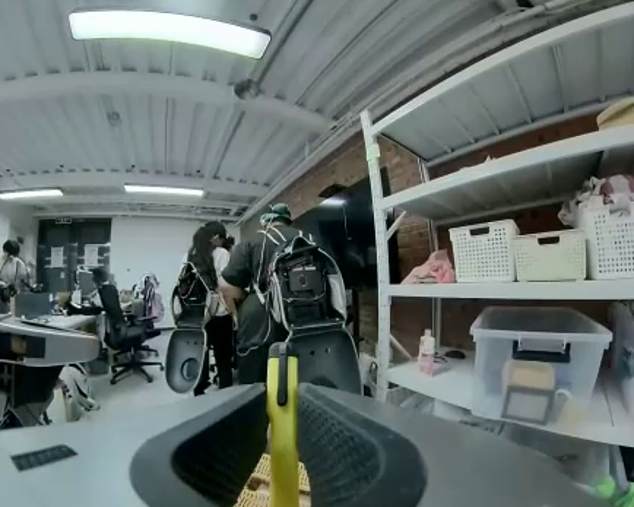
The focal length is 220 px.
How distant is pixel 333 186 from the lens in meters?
1.787

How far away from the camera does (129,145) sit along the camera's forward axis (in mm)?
2223

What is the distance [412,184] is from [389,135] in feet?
1.946

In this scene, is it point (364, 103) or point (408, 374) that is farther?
point (364, 103)

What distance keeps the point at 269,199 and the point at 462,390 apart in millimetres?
3757

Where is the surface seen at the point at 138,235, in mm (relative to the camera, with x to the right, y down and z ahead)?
(-4024, -515, 4107)

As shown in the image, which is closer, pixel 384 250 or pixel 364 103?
pixel 384 250

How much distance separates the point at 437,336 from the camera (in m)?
1.382

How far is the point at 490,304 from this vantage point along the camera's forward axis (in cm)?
117.2

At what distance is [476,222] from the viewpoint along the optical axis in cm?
124.7

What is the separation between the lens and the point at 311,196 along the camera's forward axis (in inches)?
110.88

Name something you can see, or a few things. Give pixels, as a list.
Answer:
- yellow utility knife (284,456)

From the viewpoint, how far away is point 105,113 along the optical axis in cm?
158.5

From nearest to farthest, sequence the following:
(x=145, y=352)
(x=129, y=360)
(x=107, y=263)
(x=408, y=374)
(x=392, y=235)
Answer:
(x=408, y=374)
(x=392, y=235)
(x=129, y=360)
(x=145, y=352)
(x=107, y=263)

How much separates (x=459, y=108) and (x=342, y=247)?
1.099m

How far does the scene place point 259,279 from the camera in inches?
39.58

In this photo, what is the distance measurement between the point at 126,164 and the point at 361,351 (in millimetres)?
4106

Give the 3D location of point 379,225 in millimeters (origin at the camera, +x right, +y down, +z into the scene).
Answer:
(311, -141, 1117)
